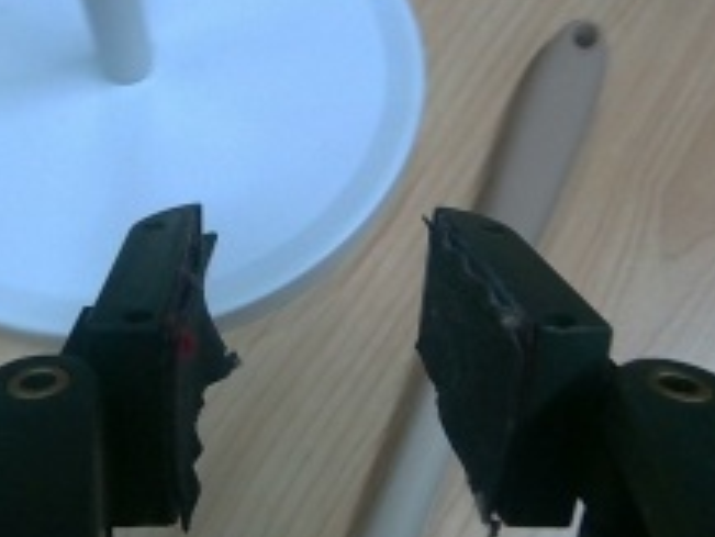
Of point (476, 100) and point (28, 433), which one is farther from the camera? point (476, 100)
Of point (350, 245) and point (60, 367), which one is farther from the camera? point (350, 245)
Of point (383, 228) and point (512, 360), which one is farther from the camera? point (383, 228)
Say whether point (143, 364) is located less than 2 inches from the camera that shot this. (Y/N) N
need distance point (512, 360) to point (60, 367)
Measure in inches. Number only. 1.9
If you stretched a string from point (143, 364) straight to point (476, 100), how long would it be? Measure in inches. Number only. 8.5
